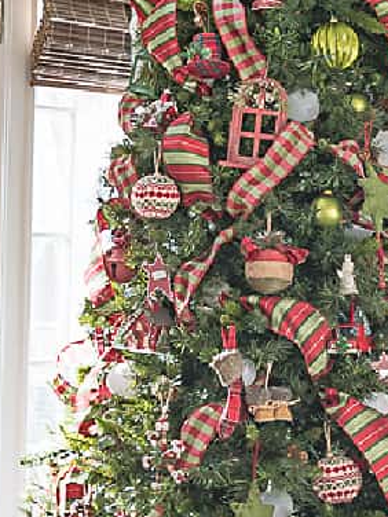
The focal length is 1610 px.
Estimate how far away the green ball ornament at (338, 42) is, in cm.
325.6
